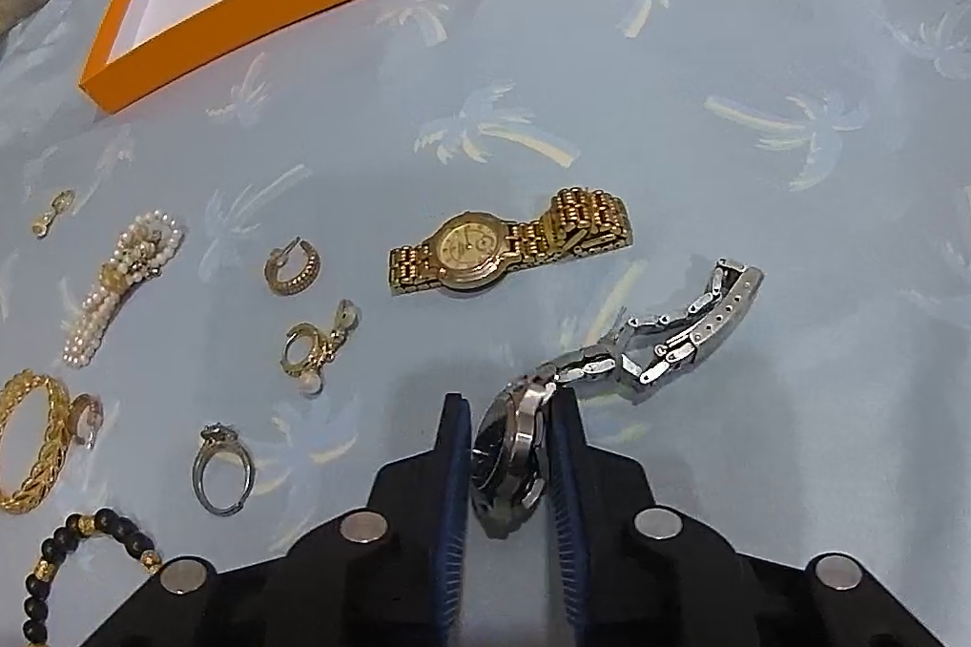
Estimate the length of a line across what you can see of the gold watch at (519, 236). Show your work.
Physical size: about 6.5 cm
Edges: (389, 274), (624, 206)
Size in the image = sqrt((624 - 389)^2 + (274 - 206)^2) = 245 px
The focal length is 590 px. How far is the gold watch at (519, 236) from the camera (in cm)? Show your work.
Distance from the camera = focal length * physical size / size in the image = 590 * 6.5 / 245 = 15.7 cm
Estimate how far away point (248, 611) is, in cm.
6.6
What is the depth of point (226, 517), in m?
0.132
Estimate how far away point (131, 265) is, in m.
0.183
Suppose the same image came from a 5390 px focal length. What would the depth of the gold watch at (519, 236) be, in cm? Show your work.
Distance from the camera = focal length * physical size / size in the image = 5390 * 6.5 / 245 = 143.0 cm
